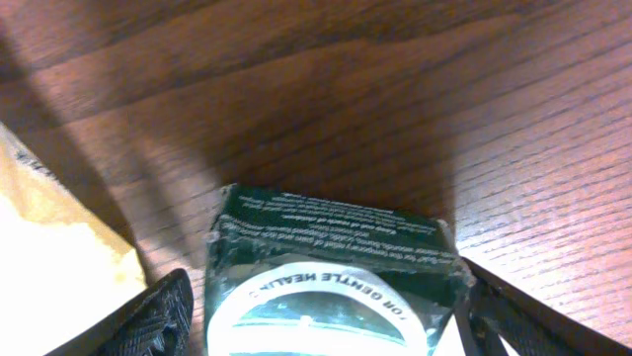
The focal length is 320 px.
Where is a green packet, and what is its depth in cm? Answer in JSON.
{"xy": [339, 277], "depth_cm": 6.9}
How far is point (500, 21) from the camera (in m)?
0.072
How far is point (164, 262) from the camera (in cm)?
10.5
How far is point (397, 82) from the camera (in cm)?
7.9
